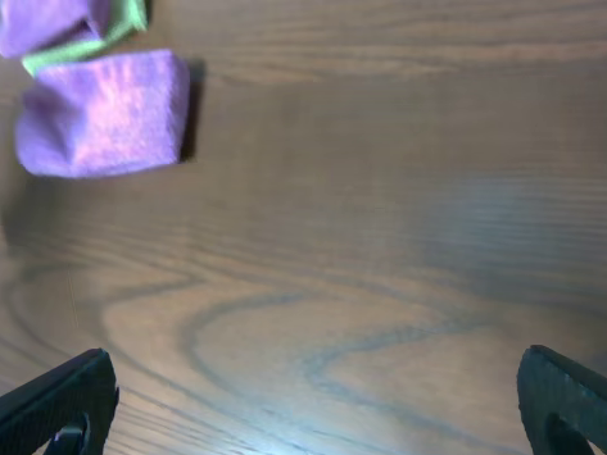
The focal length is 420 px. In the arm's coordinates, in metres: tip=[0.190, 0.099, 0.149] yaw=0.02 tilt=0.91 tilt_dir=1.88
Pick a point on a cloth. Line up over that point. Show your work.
Cloth: pixel (100, 123)
Where the gripper would land: (410, 404)
Gap right in the picture ≈ -0.241 m
Gap up in the picture ≈ 0.227 m
Picture right, in the arm's axes = (cos(yaw), sin(yaw)) = (cos(0.02), sin(0.02)) = (1.000, 0.020)
Picture up, in the arm's axes = (-sin(yaw), cos(yaw)) = (-0.020, 1.000)
Move = gap right · picture right + gap up · picture up = -0.241 · (1.000, 0.020) + 0.227 · (-0.020, 1.000) = (-0.246, 0.222) m
Target = tip + move = (0.190, 0.099) + (-0.246, 0.222) = (-0.056, 0.321) m
Length of the move = √((-0.246)² + 0.222²) = 0.331 m
Lined up before the move (within 0.02 m)? 0.331 ≥ 0.02, so no
